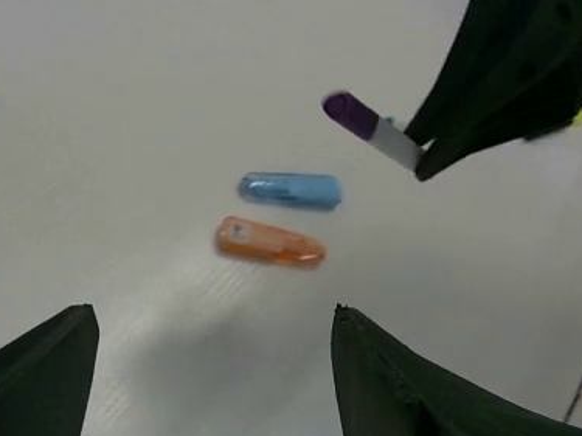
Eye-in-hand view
Which lateral direction in the image, right or left, should the orange highlighter at (269,242) be shifted to align with the gripper? Answer in JSON. -> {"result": "left"}
Is the claw right of the blue highlighter at (291,191)? Answer in JSON. -> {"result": false}
Does forward motion of 13 centimetres put the gripper's fingertips on the far side of the point level with the orange highlighter at (269,242)? Answer in JSON. -> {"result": false}
